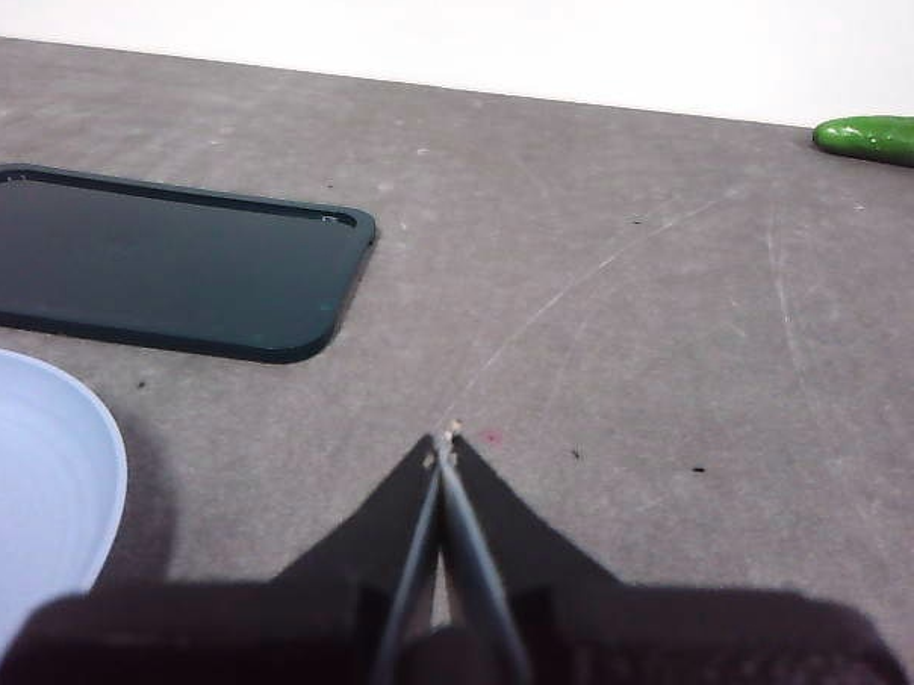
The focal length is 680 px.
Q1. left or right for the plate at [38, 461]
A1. Left, as far as I can tell.

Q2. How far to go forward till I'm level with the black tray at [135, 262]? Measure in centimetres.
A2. 26.1 centimetres forward.

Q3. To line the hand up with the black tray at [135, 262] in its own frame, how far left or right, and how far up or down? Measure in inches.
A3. The gripper should go 6.7 inches to the left and 1.4 inches down.

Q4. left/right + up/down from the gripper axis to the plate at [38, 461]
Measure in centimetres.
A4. In the gripper's own frame, pointing the fingers straight at the plate at [38, 461] calls for a shift of 15.5 centimetres to the left and 7.3 centimetres down.

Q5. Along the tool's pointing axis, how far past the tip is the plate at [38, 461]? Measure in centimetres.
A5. Roughly 12.1 centimetres.

